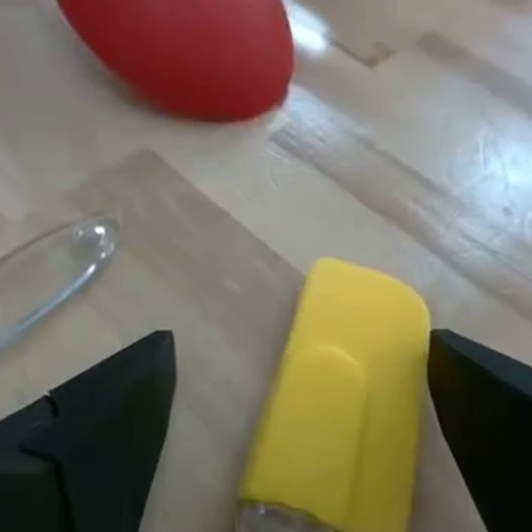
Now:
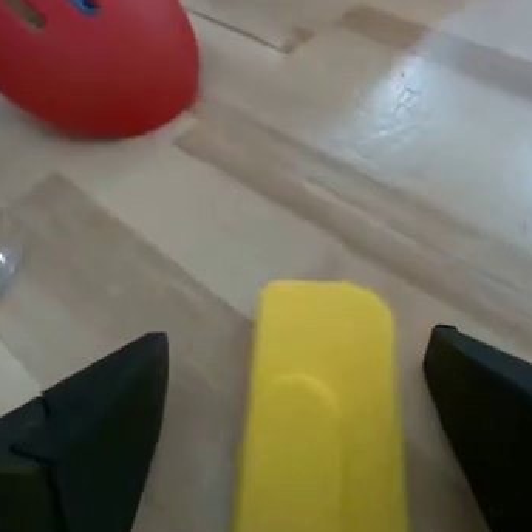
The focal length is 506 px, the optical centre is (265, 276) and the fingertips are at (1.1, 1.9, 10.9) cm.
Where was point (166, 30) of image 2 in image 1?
[262, 19]
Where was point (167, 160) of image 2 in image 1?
[265, 154]
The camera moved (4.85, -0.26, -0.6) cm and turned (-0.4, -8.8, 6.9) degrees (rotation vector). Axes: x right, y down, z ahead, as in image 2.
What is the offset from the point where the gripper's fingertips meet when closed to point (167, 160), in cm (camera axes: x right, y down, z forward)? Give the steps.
Same point in image 1: (265, 154)
Lens distortion: small
With the camera's turn undone = (265, 154) rotated by (0.4, 8.8, -6.9) degrees = (328, 145)
Parallax in x = 328 - 167 = 161 px
Pixels from centre = 328 - 265 = 63 px
Depth = (focal length × move right - pixels from centre × move ahead) / parallax = (506 × 4.85 - 63 × (-0.6)) / 161 = (2454.1 - (-37.8)) / 161 = 2491.9 / 161 = 15.5 cm
Right of the camera = (x - centre x) × depth / focal length = (167 - 265) × 15.5 / 506 = -3.0 cm
Down from the camera = (y - centre y) × depth / focal length = (160 - 276) × 15.5 / 506 = -3.6 cm
From the fingertips = (right, down, depth) - fingertips = (-3.0, -3.6, 15.5) - (1.1, 1.9, 10.9) = (-4.1, -5.5, 4.6) cm
Is that point where the fingertips would close? no
